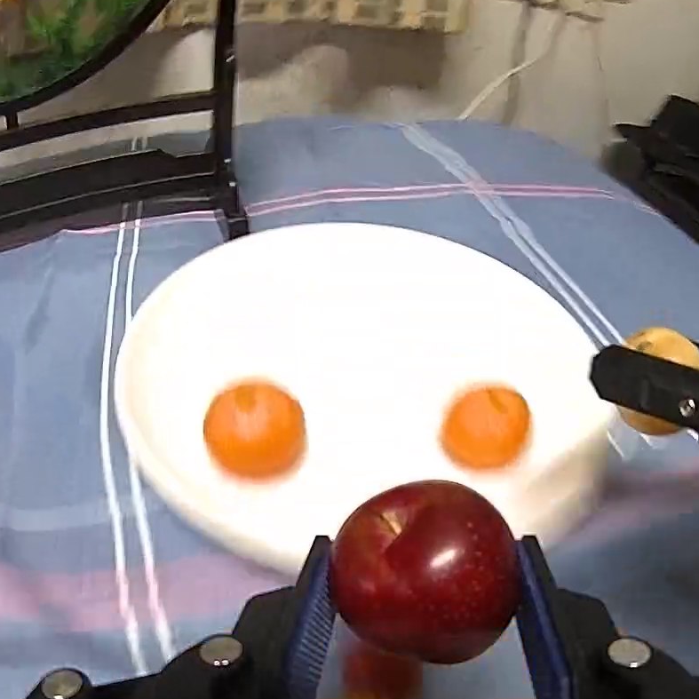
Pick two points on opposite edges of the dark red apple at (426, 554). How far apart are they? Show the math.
Physical size ≈ 3.9 cm
Edge pixels: (426, 480), (426, 662)
Size in the image = 662 - 480 = 182 px
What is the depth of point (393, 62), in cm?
94.6
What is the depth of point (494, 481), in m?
0.257
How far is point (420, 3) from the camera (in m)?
0.780
